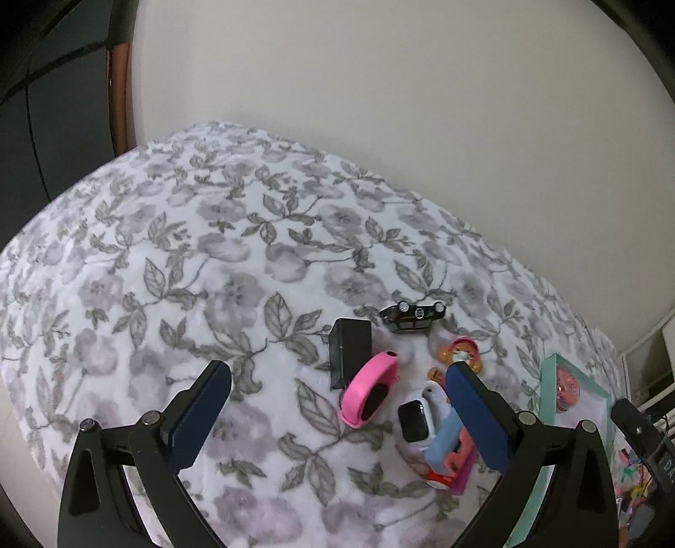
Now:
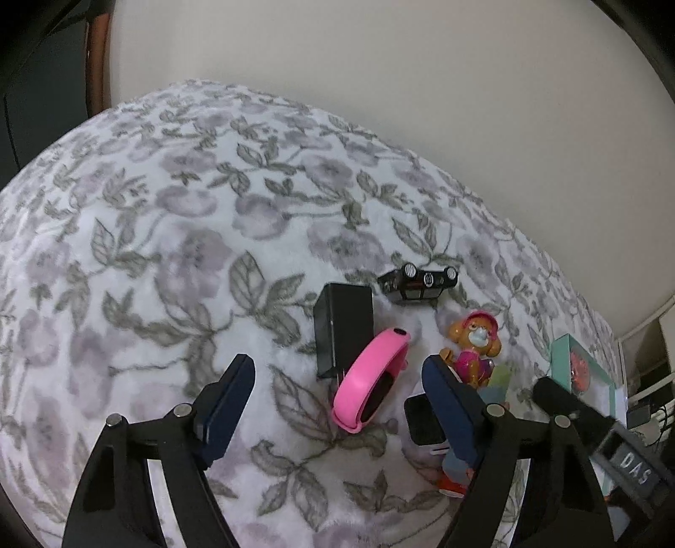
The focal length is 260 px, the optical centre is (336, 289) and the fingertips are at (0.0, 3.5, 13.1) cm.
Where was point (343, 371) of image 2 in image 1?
[348, 383]
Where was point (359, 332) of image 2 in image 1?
[361, 355]
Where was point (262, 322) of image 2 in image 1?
[290, 347]
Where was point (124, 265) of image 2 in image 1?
[177, 299]
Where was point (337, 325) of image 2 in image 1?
[345, 349]
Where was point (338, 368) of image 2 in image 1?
[345, 381]
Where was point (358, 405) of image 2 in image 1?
[358, 408]
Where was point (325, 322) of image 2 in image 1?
[337, 347]
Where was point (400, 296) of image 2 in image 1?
[396, 327]
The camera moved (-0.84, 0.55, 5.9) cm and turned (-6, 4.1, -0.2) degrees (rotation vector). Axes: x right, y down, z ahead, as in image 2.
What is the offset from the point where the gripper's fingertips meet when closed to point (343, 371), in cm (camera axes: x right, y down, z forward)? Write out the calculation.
Match in image 1: (348, 383)
Lens distortion: too large to triangulate
Estimated depth ≈ 13.3 cm
Right of the camera ≈ 0.4 cm
Down from the camera ≈ 4.4 cm
From the fingertips = (right, down, depth) - fingertips = (0.4, 4.4, 13.3) - (0.0, 3.5, 13.1) = (0.4, 0.9, 0.2) cm
Would closing now pinch that exact spot? yes
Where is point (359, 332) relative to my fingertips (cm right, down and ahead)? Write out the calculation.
Match in image 1: (361, 355)
Lens distortion: small
Corrected for the turn = (361, 355) rotated by (6, -4.1, 0.2) degrees = (342, 326)
Disparity in x = 342 - 359 = -17 px
Pixels from centre = 342 - 336 = 6 px
Depth = (focal length × move right - pixels from centre × move ahead) / disparity = (260 × (-0.84) - 6 × 5.9) / (-17) = (-218.4 - 35.4) / (-17) = -253.8 / (-17) = 14.9 cm
Right of the camera = (x - centre x) × depth / focal length = (359 - 336) × 14.9 / 260 = 1.3 cm
Down from the camera = (y - centre y) × depth / focal length = (332 - 289) × 14.9 / 260 = 2.5 cm
From the fingertips = (right, down, depth) - fingertips = (1.3, 2.5, 14.9) - (0.0, 3.5, 13.1) = (1.3, -1.0, 1.8) cm
Would closing now pinch that exact spot? no
